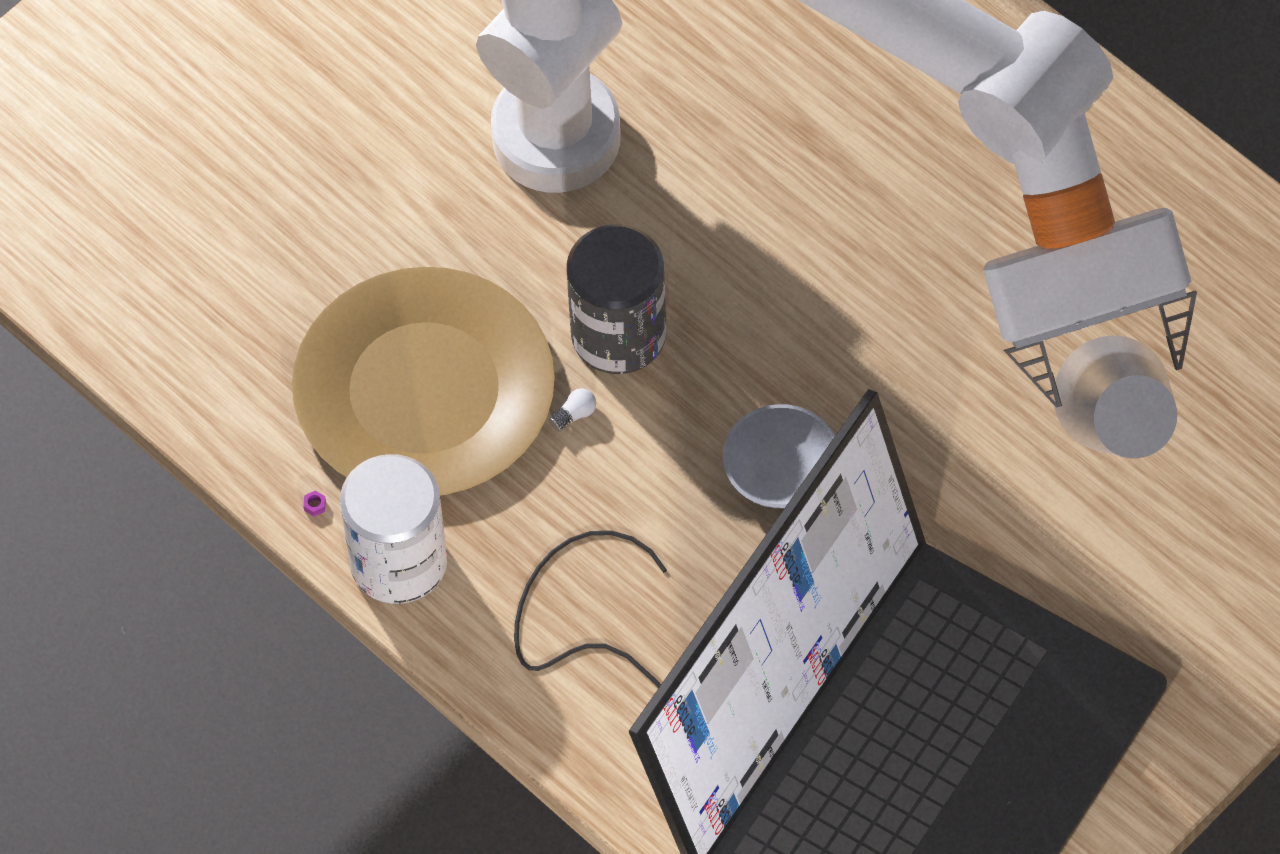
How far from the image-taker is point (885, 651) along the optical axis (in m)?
3.951

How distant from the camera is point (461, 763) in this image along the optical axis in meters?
4.589

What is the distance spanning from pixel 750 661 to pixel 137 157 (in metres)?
0.713

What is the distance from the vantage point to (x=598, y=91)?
163.93 inches

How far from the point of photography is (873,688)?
393.8 centimetres

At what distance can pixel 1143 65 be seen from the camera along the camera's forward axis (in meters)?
4.910

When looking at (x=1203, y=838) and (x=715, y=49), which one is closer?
(x=715, y=49)

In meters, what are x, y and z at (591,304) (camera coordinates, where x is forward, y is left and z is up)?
(3.992, 0.037, 0.093)

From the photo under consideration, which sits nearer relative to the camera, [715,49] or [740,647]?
[740,647]

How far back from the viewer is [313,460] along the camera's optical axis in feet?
13.299

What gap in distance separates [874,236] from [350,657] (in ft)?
2.474

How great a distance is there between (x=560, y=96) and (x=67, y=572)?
2.870ft

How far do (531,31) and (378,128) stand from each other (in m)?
0.241

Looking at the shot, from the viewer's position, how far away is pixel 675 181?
13.661ft

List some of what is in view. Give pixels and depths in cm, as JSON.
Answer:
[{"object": "can", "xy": [616, 298], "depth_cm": 398.8}, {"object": "laptop", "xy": [882, 690], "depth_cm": 393.7}]

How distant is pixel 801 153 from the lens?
4.173 meters

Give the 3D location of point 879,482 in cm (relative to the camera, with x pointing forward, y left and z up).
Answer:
(389.3, -17.6, -4.1)

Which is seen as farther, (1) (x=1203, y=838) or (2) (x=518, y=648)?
(1) (x=1203, y=838)
